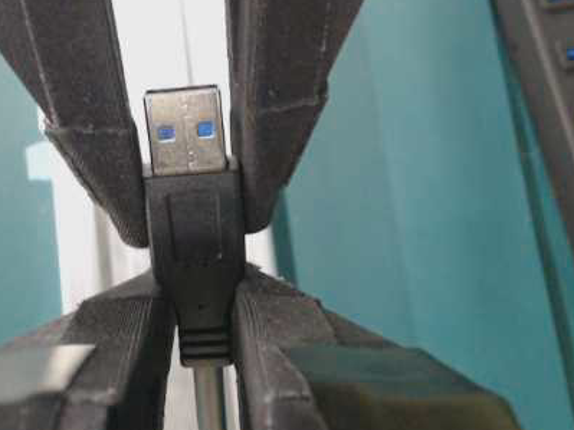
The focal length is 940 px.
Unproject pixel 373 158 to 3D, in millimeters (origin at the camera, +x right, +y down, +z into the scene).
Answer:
(27, -18, 301)

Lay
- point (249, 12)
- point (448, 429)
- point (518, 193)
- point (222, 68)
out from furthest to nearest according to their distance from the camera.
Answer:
point (518, 193)
point (222, 68)
point (249, 12)
point (448, 429)

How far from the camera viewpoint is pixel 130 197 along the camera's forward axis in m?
0.137

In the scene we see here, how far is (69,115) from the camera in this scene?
0.398 ft

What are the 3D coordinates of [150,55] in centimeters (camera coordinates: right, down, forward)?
(-4.0, -4.7, 27.5)

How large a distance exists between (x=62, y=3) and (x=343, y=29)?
0.033 m

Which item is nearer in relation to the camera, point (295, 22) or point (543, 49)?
point (295, 22)

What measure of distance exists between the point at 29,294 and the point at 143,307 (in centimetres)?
16.0

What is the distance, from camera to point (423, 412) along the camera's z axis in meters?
0.088

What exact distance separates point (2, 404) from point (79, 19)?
0.046 metres

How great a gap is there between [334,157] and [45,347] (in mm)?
200

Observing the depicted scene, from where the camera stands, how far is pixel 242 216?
0.456ft

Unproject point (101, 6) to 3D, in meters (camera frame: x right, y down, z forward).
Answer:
(-0.022, -0.024, 0.109)

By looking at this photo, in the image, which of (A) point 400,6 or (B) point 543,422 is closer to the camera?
(B) point 543,422

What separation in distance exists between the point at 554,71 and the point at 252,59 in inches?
7.99

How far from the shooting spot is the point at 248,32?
115 millimetres

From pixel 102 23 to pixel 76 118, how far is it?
0.016 metres

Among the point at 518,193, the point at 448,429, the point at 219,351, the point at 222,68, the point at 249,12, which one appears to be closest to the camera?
the point at 448,429

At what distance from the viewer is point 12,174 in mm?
285

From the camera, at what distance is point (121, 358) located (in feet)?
0.345

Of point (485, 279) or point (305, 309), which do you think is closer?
point (305, 309)

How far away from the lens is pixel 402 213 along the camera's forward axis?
29.7 centimetres

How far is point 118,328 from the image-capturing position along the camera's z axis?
11.5 cm
